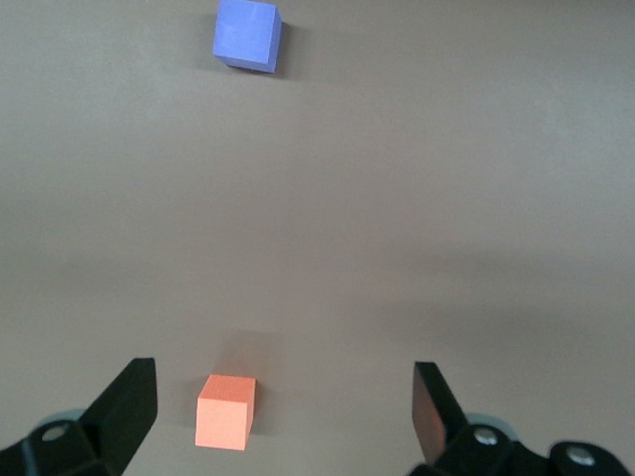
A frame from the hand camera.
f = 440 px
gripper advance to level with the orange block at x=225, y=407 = 33.9 cm
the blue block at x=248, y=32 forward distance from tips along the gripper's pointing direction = 32.1 cm
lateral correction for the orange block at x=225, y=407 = 9.6 cm to the left
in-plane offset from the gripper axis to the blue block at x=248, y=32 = 5.9 cm to the left, 20.9 cm up
